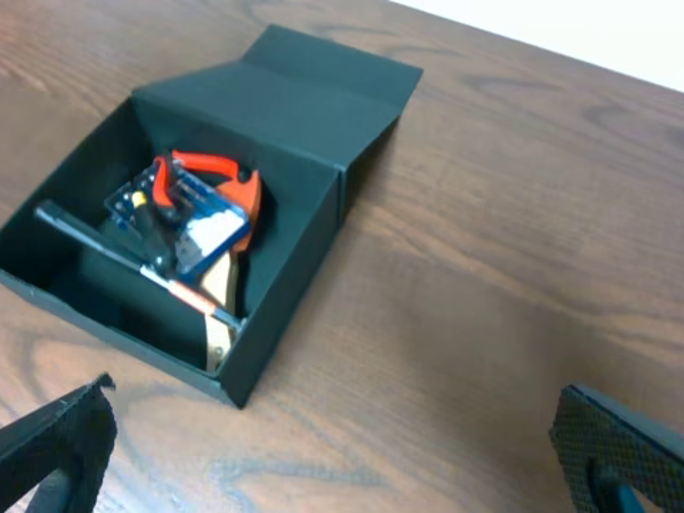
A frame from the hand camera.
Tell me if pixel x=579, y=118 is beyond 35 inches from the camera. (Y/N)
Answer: N
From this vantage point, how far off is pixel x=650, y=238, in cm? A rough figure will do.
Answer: 43 centimeters
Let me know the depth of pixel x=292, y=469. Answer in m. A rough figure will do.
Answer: 0.32 meters
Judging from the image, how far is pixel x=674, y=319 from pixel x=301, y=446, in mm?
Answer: 324 millimeters
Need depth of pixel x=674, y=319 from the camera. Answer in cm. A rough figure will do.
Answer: 39 centimeters
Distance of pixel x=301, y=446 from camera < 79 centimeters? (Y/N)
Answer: Y
